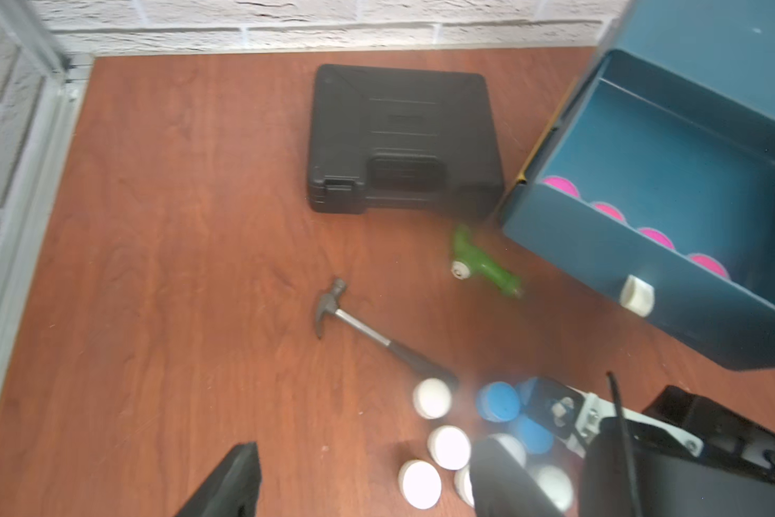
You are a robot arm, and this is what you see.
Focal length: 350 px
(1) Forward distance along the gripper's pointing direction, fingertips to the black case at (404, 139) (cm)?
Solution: About 37.1 centimetres, forward only.
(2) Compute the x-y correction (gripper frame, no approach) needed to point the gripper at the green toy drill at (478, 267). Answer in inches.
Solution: Move 5.1 inches right and 4.5 inches down.
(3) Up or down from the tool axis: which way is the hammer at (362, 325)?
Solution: You'd move down.
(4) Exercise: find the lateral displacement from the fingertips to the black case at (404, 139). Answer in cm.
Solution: Approximately 4.3 centimetres right.
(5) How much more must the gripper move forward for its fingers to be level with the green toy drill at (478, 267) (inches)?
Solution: Still 11.8 inches.
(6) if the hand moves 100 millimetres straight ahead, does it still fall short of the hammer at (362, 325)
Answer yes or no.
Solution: Yes.
